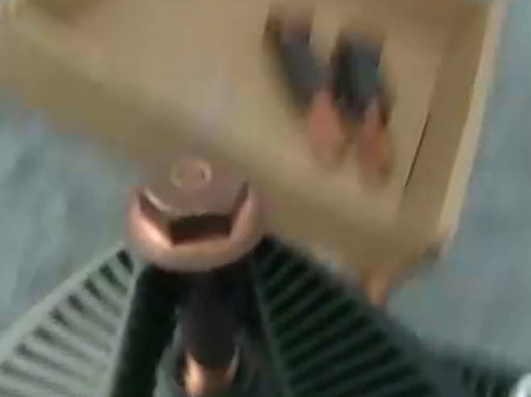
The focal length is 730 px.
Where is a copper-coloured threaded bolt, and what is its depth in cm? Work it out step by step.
Position in the image: (196, 215)
Edges: (128, 213), (260, 213)
Apparent size = 260 - 128 = 132 px
Physical size: about 2.1 cm
Depth = focal length * physical size / apparent size = 730 * 2.1 / 132 = 11.6 cm
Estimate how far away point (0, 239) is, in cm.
19.7
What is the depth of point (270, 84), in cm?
26.8
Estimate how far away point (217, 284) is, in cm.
11.6
